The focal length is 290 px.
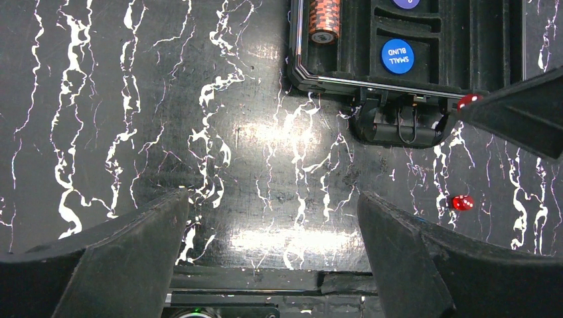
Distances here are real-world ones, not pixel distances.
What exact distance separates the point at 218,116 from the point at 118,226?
26.9cm

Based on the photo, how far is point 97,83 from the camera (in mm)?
324

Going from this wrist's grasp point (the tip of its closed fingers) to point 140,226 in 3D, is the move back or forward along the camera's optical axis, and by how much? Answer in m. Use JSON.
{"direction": "back", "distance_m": 0.054}

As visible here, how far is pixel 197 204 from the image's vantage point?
0.339 metres

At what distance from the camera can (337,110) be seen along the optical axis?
14.96 inches

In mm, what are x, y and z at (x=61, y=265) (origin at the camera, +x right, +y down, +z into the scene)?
(-46, 22, 61)

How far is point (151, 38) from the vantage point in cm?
33.8

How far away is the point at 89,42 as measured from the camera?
0.325m

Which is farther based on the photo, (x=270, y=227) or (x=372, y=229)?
(x=270, y=227)

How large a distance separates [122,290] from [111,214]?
27.4 cm

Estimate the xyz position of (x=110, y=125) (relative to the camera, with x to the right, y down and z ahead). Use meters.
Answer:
(-0.189, -0.041, 0.325)

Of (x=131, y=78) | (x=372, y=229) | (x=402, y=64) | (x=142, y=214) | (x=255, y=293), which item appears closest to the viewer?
(x=142, y=214)

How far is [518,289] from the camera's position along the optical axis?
0.171ft

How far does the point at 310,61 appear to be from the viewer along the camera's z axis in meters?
0.364

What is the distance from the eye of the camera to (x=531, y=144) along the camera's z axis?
8.34 inches

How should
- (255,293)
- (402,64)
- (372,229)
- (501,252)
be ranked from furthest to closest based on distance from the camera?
(402,64), (255,293), (372,229), (501,252)

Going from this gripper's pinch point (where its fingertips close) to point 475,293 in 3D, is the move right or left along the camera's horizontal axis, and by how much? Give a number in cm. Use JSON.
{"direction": "right", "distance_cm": 4.6}

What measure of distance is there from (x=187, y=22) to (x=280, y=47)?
0.386ft

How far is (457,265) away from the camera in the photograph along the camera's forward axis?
0.069m

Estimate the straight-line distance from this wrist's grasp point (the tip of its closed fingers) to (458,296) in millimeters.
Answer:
95

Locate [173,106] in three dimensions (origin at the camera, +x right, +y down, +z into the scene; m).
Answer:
(-0.122, -0.066, 0.339)

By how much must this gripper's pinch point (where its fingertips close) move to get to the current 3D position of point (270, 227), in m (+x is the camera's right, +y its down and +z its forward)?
(-0.005, 0.064, 0.206)

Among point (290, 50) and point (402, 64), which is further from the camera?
point (402, 64)

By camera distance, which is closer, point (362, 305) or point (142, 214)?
point (142, 214)

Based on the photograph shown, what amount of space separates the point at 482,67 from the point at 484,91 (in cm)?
5.7

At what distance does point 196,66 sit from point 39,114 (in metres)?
0.179
